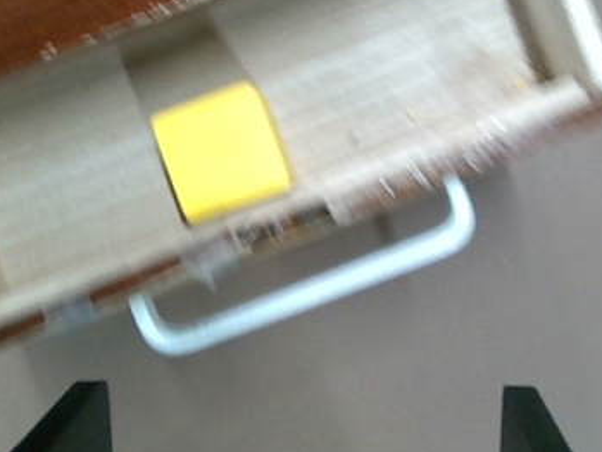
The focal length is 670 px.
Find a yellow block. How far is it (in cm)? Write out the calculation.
Location: (219, 140)
Opposite edges: (202, 97), (240, 206)
Apparent span = √((240 - 202)² + (206 - 97)²) = 115 px
Real span ≈ 5.2 cm
Depth = focal length · real span / apparent span = 670 · 5.2 / 115 = 30.3 cm
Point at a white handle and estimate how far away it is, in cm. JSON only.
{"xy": [383, 264], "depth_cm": 31.7}
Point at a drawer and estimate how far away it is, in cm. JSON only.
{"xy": [411, 57], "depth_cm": 35.1}
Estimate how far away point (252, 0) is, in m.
0.345
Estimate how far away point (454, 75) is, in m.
0.351
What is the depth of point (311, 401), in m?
0.461
